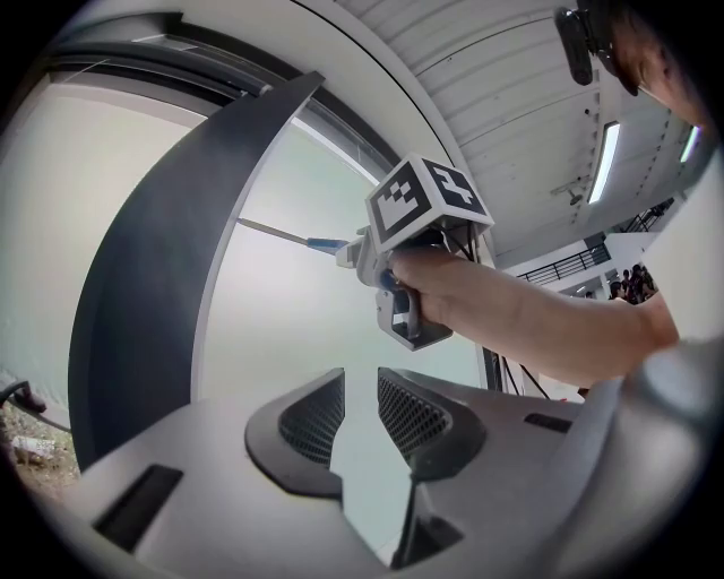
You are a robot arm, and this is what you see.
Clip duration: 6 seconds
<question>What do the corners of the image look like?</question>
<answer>The corners are black, as is common with a round fisheye view.</answer>
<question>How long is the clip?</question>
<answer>The clip is 6 seconds long.</answer>
<question>Depth to the point located at (277, 234), please. Tell me briefly.</question>
<answer>The point located at (277, 234) sits 11.4 inches from the camera.</answer>
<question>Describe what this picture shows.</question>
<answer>A wide fisheye view past a gripper's jaws shows a person reaching out with a handheld device that has a patterned cube on top, next to a large dark curved panel and a pale surface, inside a building with a white ceiling.</answer>
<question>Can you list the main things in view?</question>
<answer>There is a gripper with two dark textured jaws, a large dark curved panel, a pale panelled surface, an outstretched arm, a handheld device topped by a cube with black and white patterns, and ceiling lights.</answer>
